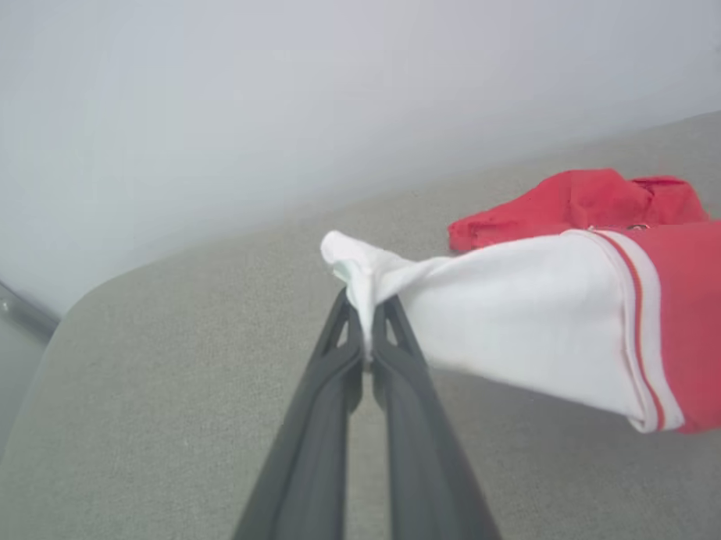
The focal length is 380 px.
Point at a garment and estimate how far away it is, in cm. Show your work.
Location: (583, 197)
Edge pixels: (462, 218), (692, 188)
Span in pixels = sqrt((692 - 462)^2 + (218 - 188)^2) = 232 px
Actual span ≈ 23.3 cm
Distance from the camera = focal length * actual span / span in pixels = 380 * 23.3 / 232 = 38.2 cm
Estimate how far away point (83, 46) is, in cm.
45.8
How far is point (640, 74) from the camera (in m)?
0.652
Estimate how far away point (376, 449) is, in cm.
27.8
